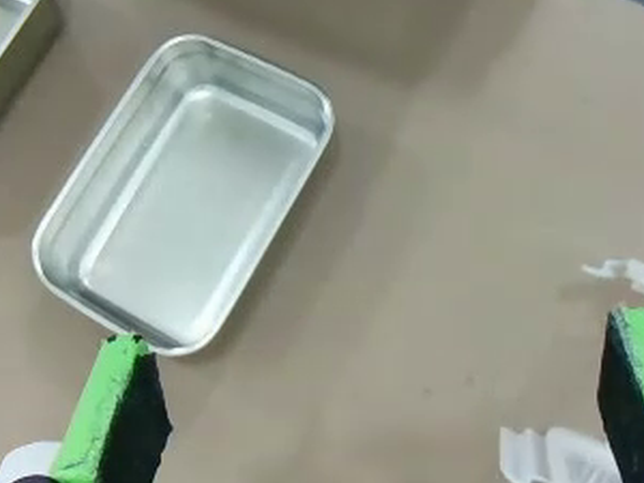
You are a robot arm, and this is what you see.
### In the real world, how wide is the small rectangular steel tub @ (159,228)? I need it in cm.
12.7 cm

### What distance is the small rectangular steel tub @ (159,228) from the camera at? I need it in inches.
19.5 in

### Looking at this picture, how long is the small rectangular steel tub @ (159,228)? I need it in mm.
191 mm

